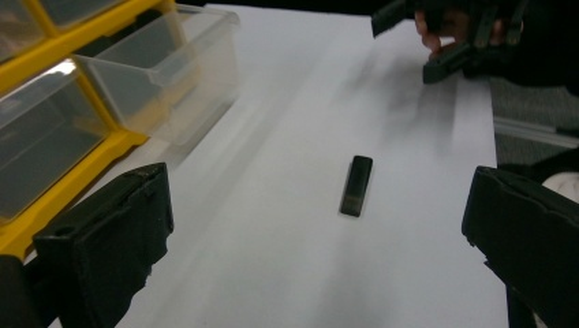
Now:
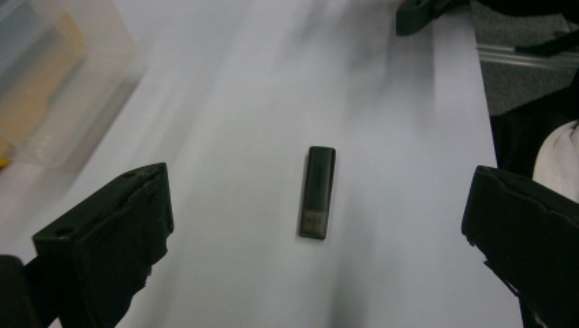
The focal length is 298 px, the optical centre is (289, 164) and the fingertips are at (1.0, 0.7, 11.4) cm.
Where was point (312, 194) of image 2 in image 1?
[352, 186]
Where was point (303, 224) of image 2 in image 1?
[344, 204]
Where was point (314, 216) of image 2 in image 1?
[353, 199]
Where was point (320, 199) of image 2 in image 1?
[359, 189]
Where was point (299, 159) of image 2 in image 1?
[345, 164]
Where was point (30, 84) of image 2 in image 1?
[167, 94]
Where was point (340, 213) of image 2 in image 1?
[372, 203]
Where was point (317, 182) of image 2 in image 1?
[357, 178]
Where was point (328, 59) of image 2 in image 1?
[372, 101]
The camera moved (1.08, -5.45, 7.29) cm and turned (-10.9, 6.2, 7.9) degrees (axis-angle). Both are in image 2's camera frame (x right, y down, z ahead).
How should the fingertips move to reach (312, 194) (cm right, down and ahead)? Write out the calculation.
Match in image 1: (352, 186)
Lens distortion: small
Without the rotation = (352, 186) rotated by (10.9, -6.2, -7.9) degrees = (318, 123)
Parallax in y = 123 - 194 = -71 px
Pixels from centre = 123 - 164 = -41 px
Depth = (focal length * move down - pixels from centre * move ahead) / parallax = (298 * (-5.45) - (-41) * 7.29) / (-71) = (-1624.1 - (-298.89)) / (-71) = -1325.21 / (-71) = 18.7 cm
Right of the camera = (x - centre x) * depth / focal length = (312 - 289) * 18.7 / 298 = 1.4 cm
Down from the camera = (y - centre y) * depth / focal length = (194 - 164) * 18.7 / 298 = 1.9 cm
Offset = (right, down, depth) - fingertips = (1.4, 1.9, 18.7) - (1.0, 0.7, 11.4) = (0.4, 1.2, 7.3) cm
Between the fingers? no
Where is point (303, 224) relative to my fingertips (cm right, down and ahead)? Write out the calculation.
Match in image 1: (344, 204)
Lens distortion: small
Without the rotation = (344, 204) rotated by (10.9, -6.2, -7.9) degrees = (312, 141)
Parallax in y = 141 - 224 = -83 px
Pixels from centre = 141 - 164 = -23 px
Depth = (focal length * move down - pixels from centre * move ahead) / parallax = (298 * (-5.45) - (-23) * 7.29) / (-83) = (-1624.1 - (-167.67)) / (-83) = -1456.43 / (-83) = 17.5 cm
Right of the camera = (x - centre x) * depth / focal length = (303 - 289) * 17.5 / 298 = 0.8 cm
Down from the camera = (y - centre y) * depth / focal length = (224 - 164) * 17.5 / 298 = 3.5 cm
Offset = (right, down, depth) - fingertips = (0.8, 3.5, 17.5) - (1.0, 0.7, 11.4) = (-0.2, 2.8, 6.1) cm
Between the fingers? no
